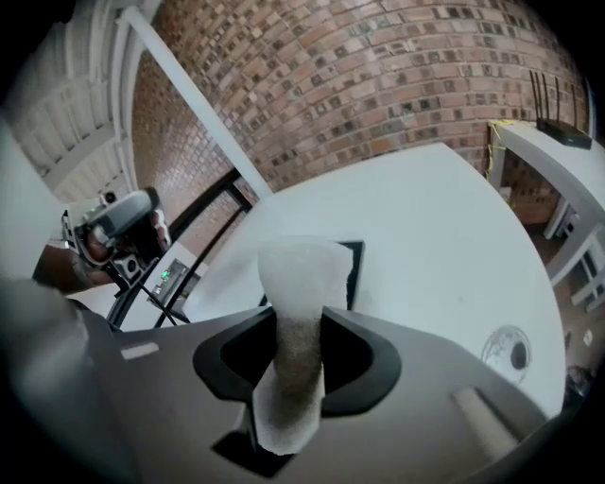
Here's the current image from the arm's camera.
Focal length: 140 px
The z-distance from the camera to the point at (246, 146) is 78.3 centimetres.
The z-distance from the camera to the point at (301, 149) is 70.3 centimetres.
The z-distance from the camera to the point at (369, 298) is 16.3 centimetres.
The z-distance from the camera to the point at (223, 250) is 56.3 centimetres.
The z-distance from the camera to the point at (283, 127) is 63.2 centimetres.
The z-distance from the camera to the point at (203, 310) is 35.4 centimetres.
